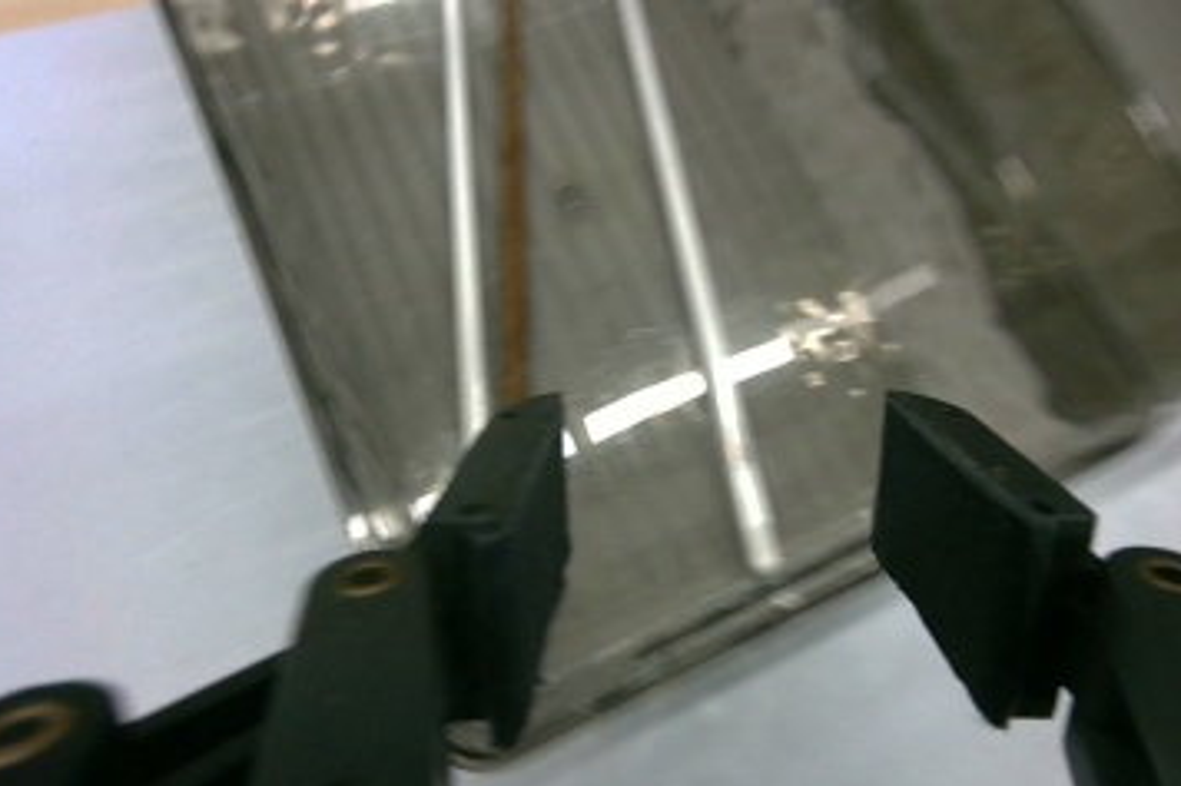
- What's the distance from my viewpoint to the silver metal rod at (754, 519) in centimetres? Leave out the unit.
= 20.6
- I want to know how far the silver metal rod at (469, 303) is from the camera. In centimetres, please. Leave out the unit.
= 20.7
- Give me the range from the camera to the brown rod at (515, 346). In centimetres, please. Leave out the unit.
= 20.9
